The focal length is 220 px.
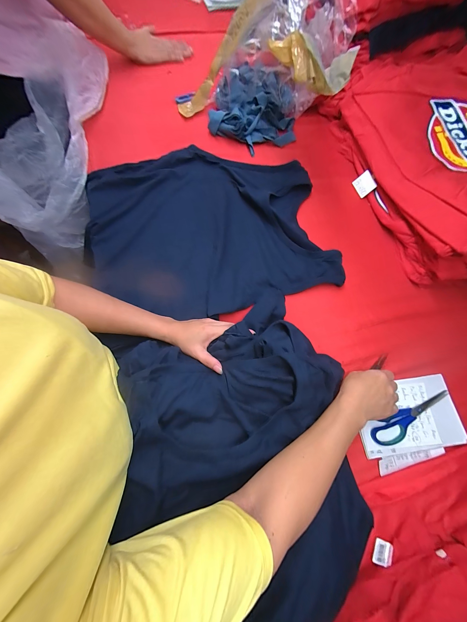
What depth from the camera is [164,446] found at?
313 mm

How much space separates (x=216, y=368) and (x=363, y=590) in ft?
1.280

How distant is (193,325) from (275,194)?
0.396 m

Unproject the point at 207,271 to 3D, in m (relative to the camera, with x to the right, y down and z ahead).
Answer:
(-0.058, -0.087, 0.484)

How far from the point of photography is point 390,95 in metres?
0.508

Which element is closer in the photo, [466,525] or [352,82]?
[466,525]

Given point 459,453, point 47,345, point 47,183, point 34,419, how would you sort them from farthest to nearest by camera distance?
point 47,183 > point 459,453 > point 47,345 > point 34,419

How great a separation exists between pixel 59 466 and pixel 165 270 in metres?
0.371

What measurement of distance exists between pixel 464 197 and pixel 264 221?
0.382m

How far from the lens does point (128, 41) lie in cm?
57.7

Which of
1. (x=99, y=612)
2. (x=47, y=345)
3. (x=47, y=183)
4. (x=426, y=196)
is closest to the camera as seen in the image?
(x=99, y=612)

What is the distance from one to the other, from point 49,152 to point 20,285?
65.2cm

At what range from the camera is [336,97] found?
1.937 ft

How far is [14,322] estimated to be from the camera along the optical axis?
0.669 ft

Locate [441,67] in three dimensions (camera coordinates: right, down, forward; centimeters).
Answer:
(49.5, -57.9, 51.7)

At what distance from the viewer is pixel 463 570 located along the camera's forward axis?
13.00 inches

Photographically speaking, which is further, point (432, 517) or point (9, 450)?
point (432, 517)

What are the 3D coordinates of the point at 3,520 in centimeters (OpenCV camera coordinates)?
(-14.2, 13.0, 13.5)

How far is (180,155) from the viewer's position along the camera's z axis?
541mm

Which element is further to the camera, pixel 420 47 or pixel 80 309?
pixel 420 47

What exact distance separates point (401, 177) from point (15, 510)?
0.773 metres

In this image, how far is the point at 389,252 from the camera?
520 mm

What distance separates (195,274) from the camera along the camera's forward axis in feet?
1.581
